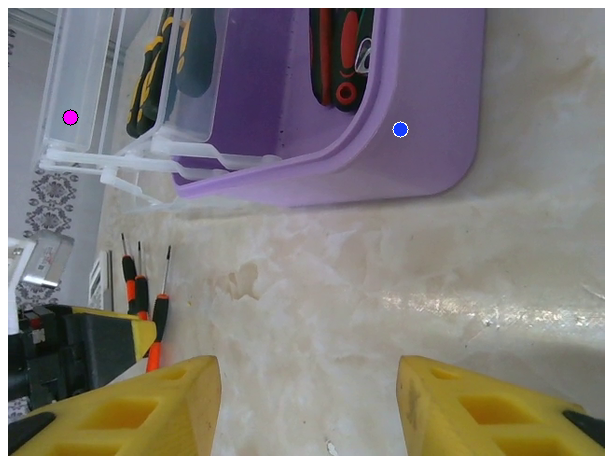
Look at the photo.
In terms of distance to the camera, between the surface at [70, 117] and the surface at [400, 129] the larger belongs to the surface at [70, 117].
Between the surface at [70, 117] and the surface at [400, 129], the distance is 19.4 cm.
